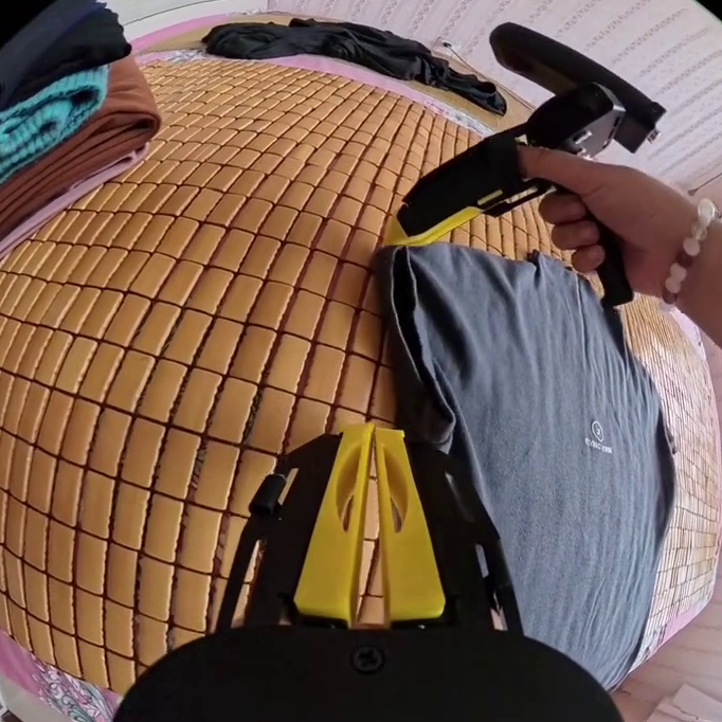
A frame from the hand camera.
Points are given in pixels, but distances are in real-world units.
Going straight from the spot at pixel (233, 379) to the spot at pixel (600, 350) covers 50 cm.
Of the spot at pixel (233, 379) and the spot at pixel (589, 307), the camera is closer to the spot at pixel (233, 379).
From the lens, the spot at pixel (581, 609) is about 21 cm away.
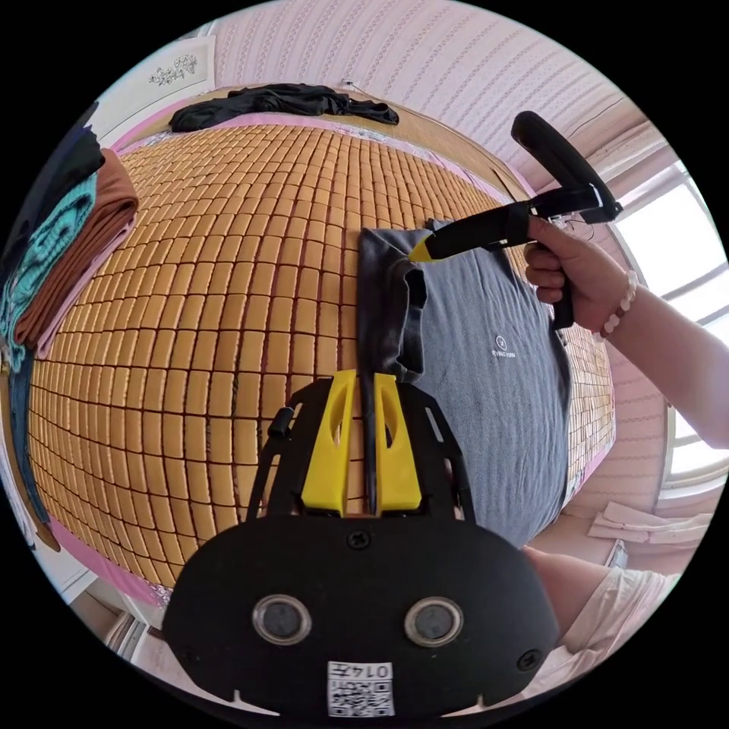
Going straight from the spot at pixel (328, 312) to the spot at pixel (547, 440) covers 49 cm.
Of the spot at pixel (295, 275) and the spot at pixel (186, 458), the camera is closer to the spot at pixel (186, 458).
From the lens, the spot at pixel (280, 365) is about 21 cm away.
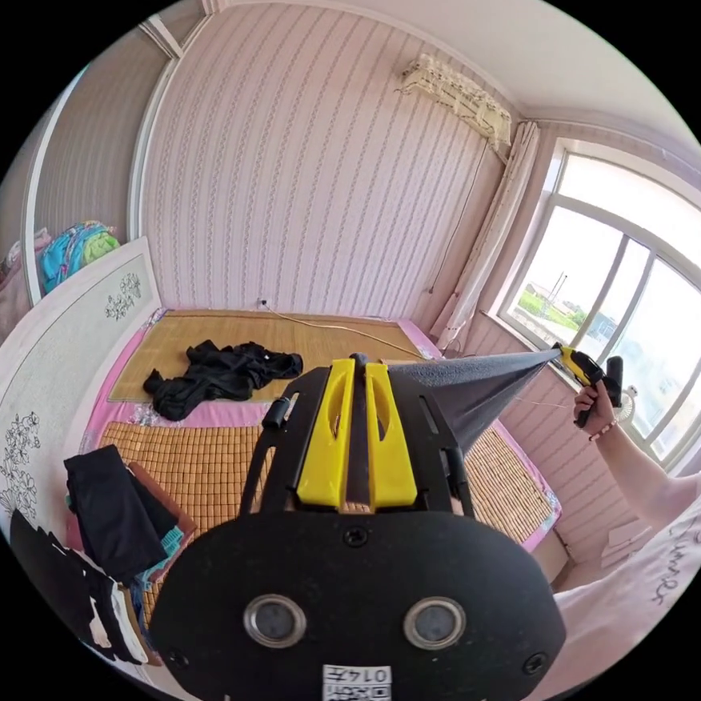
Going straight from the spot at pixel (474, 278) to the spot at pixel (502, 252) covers 45 cm.
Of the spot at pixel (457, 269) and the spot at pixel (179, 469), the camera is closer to the spot at pixel (179, 469).
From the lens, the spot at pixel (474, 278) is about 204 cm away.
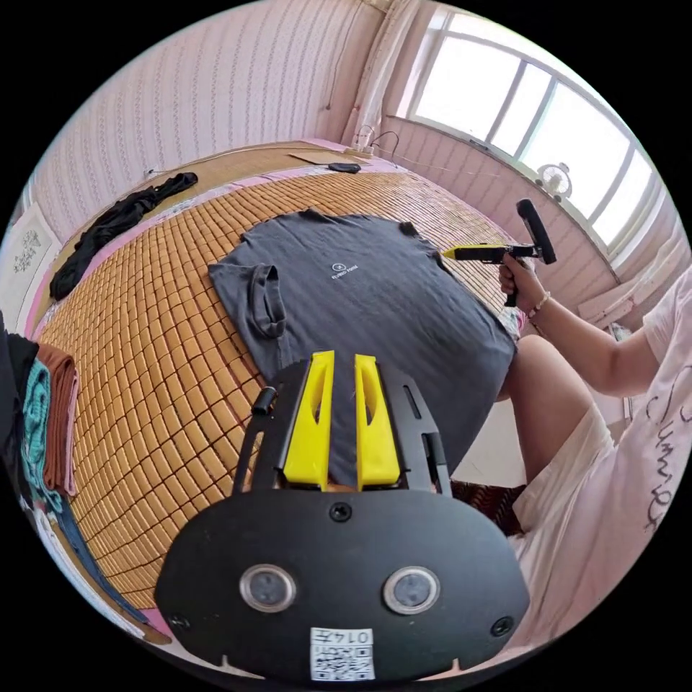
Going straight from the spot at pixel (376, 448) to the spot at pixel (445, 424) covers 30 cm.
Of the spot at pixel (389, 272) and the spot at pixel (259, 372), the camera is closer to the spot at pixel (259, 372).
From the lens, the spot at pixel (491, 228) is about 85 cm away.
